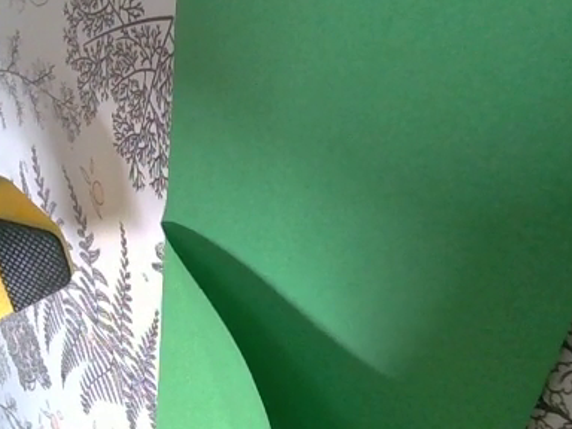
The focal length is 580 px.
**Question:** Between the surface at (x=149, y=359) and the paper near (x=428, y=119), what's the distance?
**Answer:** 4.7 inches

**Question:** what is distance between the surface at (x=273, y=307) and the surface at (x=2, y=368)
**Answer:** 10.8 inches

**Question:** Estimate the distance from the camera to the paper near (x=428, y=119).
**Answer:** 3.3 inches

**Question:** From the camera, how far is the surface at (x=423, y=93)?
**Answer:** 3.3 inches

**Question:** Need depth of the surface at (x=63, y=195) from the camera.
**Answer:** 7.9 inches

**Question:** How far does the camera sit from the surface at (x=428, y=148)?
**Answer:** 3.4 inches

